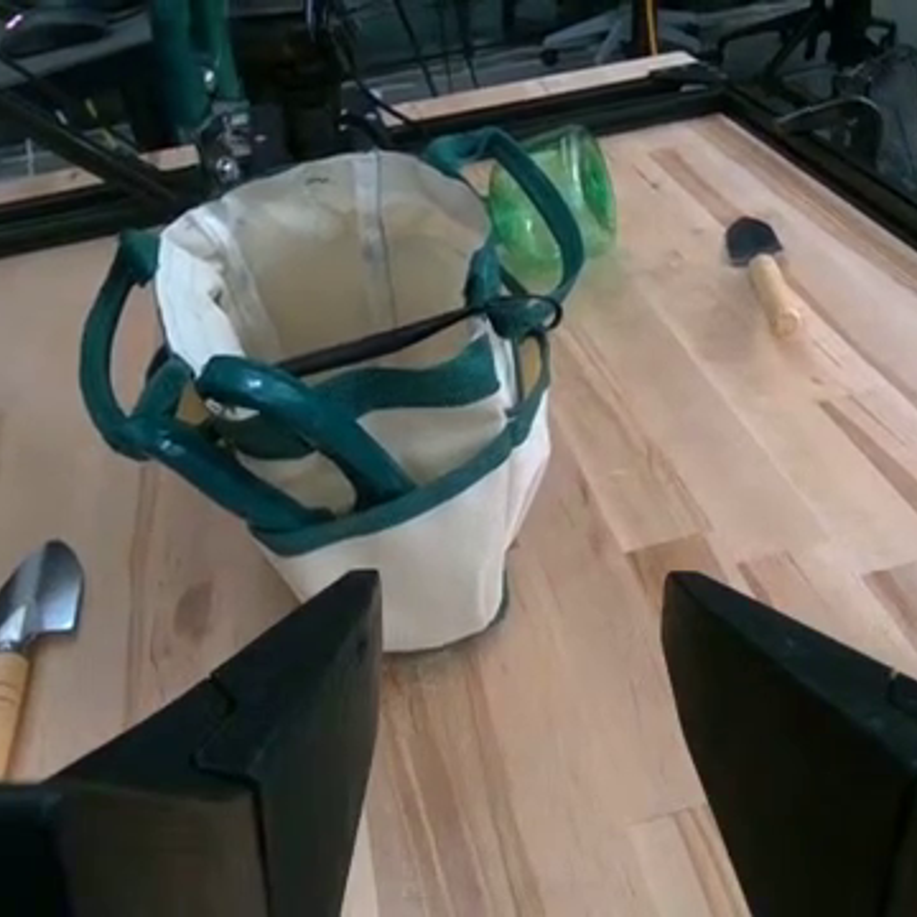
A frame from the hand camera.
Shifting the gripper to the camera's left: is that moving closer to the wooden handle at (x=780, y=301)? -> no
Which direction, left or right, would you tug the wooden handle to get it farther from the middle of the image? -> right
